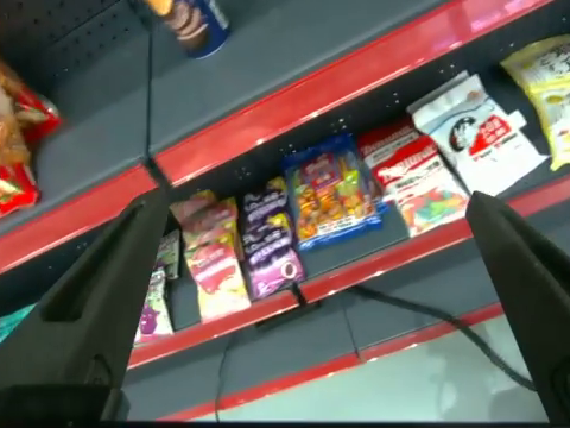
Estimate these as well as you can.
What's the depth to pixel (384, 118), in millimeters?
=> 847 millimeters.
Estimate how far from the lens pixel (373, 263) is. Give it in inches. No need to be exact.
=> 28 inches.
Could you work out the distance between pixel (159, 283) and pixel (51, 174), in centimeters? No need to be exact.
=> 39 centimeters.
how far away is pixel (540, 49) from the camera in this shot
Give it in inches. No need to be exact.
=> 30 inches.
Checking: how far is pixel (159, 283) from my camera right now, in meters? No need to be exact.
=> 0.85 meters.
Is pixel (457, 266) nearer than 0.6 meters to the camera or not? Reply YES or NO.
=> NO.
